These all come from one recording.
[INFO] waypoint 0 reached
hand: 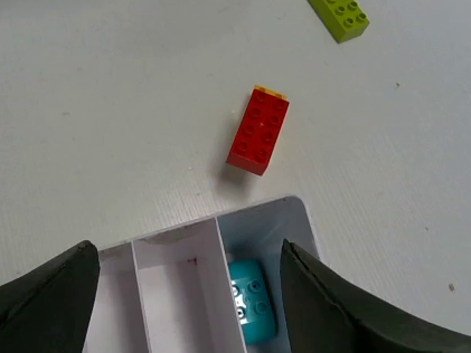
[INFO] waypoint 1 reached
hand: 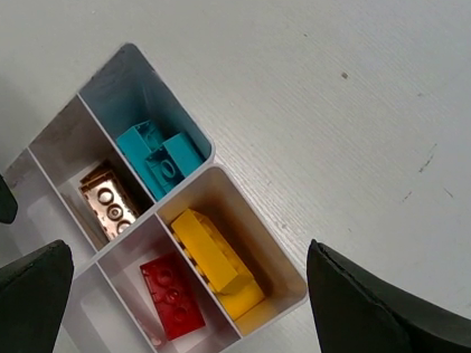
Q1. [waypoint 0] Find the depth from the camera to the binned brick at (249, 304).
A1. 12.3 in.

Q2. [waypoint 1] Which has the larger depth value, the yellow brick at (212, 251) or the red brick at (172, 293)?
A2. The red brick.

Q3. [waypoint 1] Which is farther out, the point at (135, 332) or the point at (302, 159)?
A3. The point at (302, 159).

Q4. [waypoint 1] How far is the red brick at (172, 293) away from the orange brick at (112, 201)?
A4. 3.6 in.

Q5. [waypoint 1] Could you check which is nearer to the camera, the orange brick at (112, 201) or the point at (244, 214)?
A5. The point at (244, 214).

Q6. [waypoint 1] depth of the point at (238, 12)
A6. 17.4 in.

